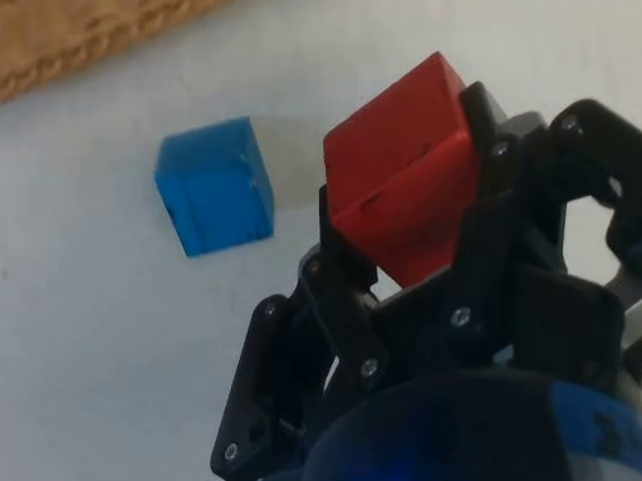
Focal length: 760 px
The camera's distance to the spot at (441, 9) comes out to 39 centimetres.
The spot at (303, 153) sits 43 centimetres from the camera.
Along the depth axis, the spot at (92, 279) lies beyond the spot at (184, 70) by 7 centimetres.
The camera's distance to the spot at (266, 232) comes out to 40 centimetres.
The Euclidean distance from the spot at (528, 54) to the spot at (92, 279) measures 28 centimetres.
